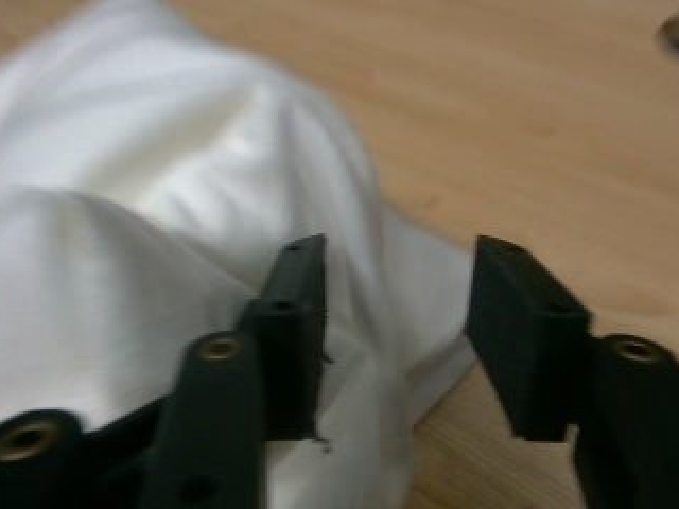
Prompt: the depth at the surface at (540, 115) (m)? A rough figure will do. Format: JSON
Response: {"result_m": 0.22}

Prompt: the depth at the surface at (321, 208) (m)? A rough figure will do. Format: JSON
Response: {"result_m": 0.14}

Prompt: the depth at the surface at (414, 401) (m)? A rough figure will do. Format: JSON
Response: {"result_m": 0.15}

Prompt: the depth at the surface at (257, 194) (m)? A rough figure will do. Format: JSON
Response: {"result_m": 0.13}

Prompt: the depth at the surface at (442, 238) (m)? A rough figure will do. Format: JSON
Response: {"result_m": 0.19}

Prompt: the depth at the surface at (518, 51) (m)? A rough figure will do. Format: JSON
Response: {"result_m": 0.25}

